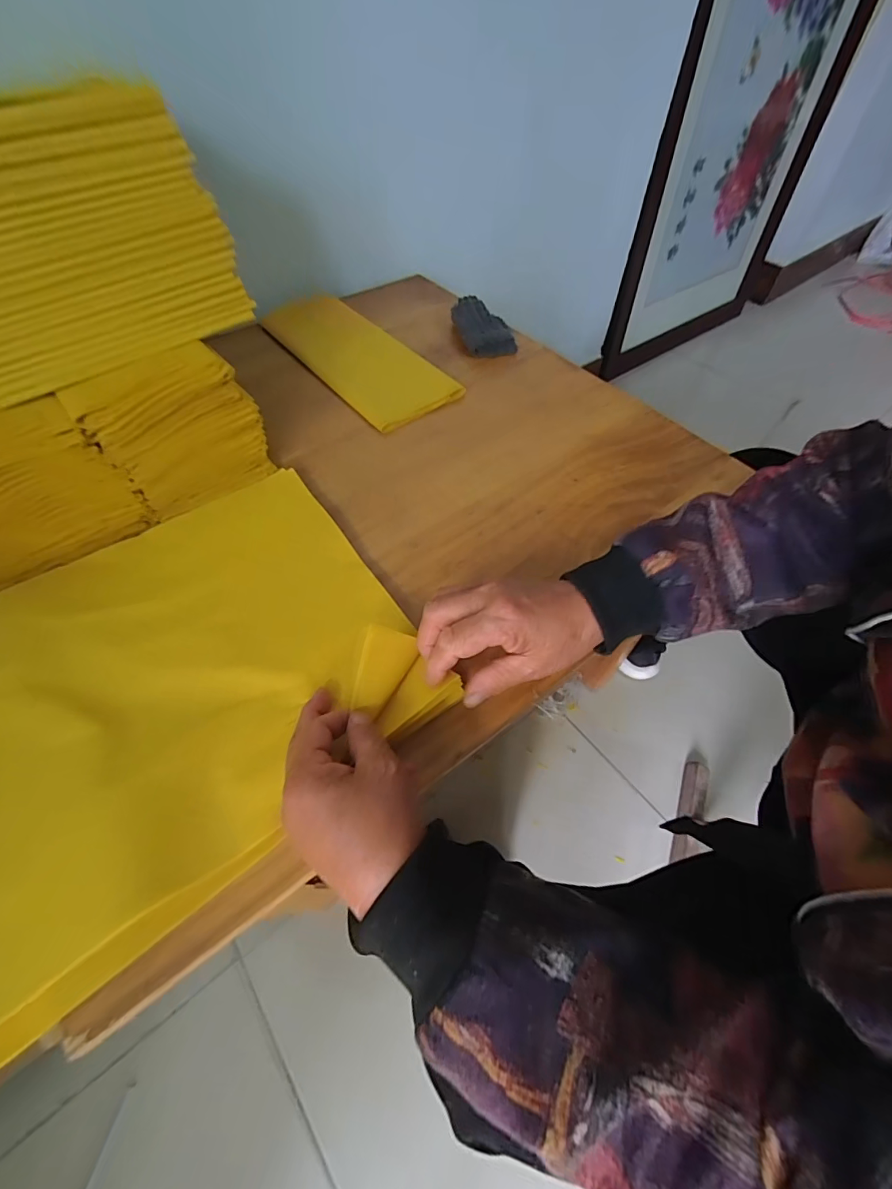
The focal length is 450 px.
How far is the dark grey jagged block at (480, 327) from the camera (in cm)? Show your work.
Edge pixels: (457, 299), (513, 355)
Actual size: about 10.6 cm
Size in the image = sqrt((513 - 457)^2 + (355 - 299)^2) = 79 px
Depth = focal length * actual size / size in the image = 450 * 10.6 / 79 = 60.4 cm
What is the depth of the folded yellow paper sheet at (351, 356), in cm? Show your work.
Edge pixels: (278, 307), (428, 413)
Actual size: about 24.1 cm
Size in the image = sqrt((428 - 278)^2 + (413 - 307)^2) = 184 px
Depth = focal length * actual size / size in the image = 450 * 24.1 / 184 = 58.9 cm
